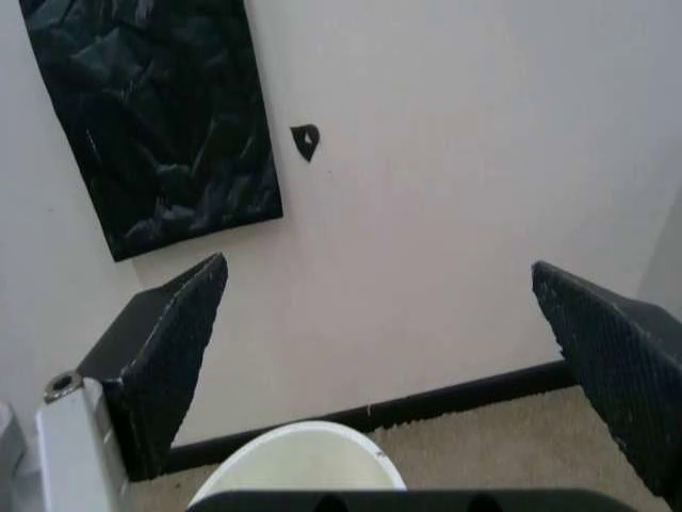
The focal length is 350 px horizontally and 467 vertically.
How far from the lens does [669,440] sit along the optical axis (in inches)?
2.78

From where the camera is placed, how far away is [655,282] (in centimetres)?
66.0

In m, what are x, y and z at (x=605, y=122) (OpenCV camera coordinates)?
(0.449, -0.167, 0.571)

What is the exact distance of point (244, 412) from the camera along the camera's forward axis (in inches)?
29.13

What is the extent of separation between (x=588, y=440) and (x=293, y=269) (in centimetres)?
59.8

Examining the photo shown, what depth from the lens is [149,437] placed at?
2.91 inches

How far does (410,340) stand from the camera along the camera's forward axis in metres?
0.694

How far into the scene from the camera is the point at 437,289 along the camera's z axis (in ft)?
2.169

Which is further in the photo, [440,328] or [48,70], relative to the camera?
[440,328]

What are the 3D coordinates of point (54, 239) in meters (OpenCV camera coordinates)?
(-0.508, -0.022, 0.618)

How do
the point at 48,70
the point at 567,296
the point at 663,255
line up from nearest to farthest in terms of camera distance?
1. the point at 567,296
2. the point at 48,70
3. the point at 663,255

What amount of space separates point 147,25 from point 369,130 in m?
0.344

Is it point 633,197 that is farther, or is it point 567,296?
point 633,197

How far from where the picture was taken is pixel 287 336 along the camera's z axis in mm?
686

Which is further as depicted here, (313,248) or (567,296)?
(313,248)

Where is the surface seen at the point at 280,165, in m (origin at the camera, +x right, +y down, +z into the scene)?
(-0.095, -0.115, 0.588)

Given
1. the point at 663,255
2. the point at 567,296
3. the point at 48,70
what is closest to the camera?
the point at 567,296

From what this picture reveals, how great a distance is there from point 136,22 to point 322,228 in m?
0.358

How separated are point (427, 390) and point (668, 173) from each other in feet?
1.705

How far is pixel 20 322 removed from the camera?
66.5 centimetres

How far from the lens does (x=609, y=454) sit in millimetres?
608

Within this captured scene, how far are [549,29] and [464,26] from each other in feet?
0.438

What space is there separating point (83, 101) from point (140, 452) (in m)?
0.572
